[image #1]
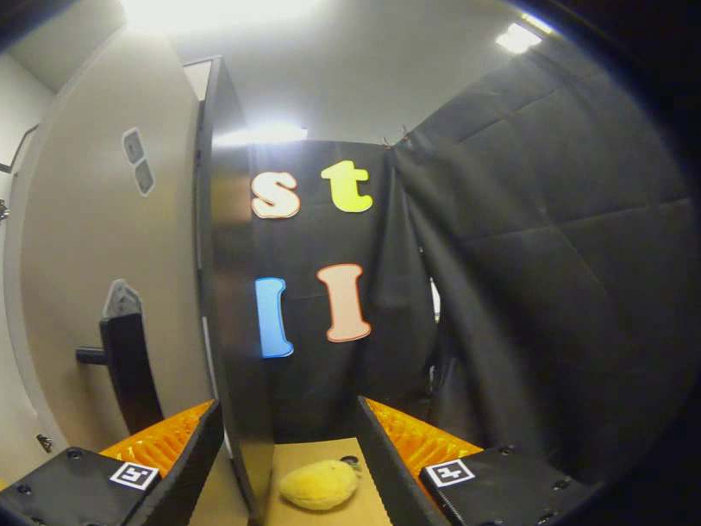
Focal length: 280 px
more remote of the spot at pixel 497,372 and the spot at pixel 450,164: the spot at pixel 450,164
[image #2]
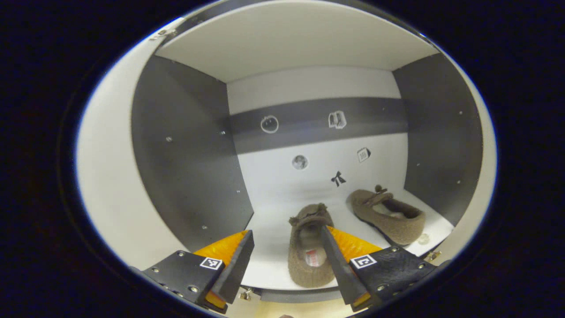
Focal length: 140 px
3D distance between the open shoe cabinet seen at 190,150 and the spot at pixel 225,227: 19.0 cm
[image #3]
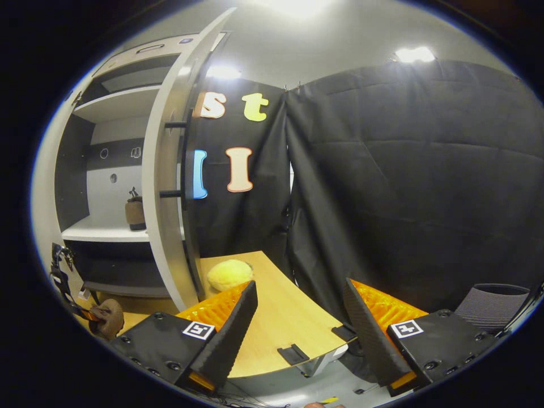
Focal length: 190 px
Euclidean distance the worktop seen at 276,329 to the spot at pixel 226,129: 111.6 cm
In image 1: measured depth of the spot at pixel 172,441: 7.1 cm
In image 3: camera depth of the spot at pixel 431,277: 43.9 cm
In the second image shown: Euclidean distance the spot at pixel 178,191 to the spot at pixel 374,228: 41.4 cm
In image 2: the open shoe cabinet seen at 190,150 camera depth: 19.3 cm
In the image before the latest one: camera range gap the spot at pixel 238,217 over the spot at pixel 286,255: 7.0 cm
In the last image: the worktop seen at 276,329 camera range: 44.1 cm
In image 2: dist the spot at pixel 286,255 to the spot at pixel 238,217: 16.0 cm
